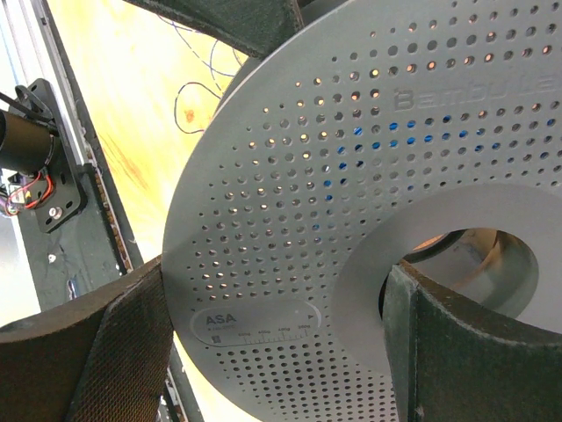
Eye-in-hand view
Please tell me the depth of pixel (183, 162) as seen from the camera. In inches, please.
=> Approx. 15.2in.
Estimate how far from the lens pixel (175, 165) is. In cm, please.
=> Approx. 39.0cm.
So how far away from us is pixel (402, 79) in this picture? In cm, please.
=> Approx. 8.8cm.
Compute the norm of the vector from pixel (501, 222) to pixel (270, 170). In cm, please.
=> Approx. 6.8cm.
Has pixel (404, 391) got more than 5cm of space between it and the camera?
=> Yes.
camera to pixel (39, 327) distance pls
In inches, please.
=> Approx. 2.9in.
